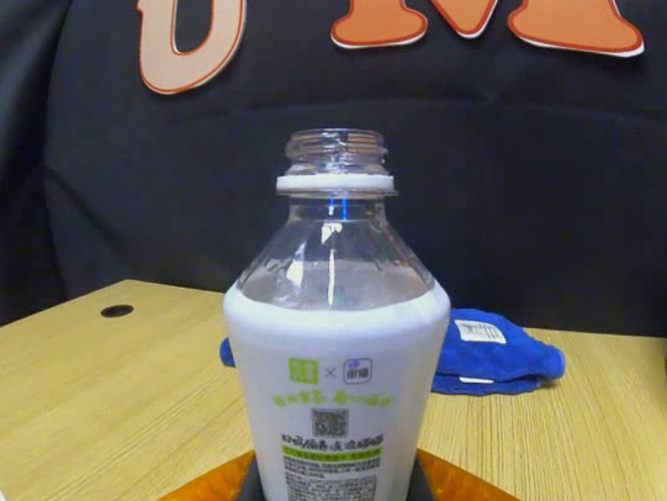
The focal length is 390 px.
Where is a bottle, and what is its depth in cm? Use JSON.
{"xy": [335, 304], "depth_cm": 8.4}
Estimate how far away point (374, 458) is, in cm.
9.4
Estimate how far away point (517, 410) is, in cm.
31.2
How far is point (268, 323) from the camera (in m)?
0.084
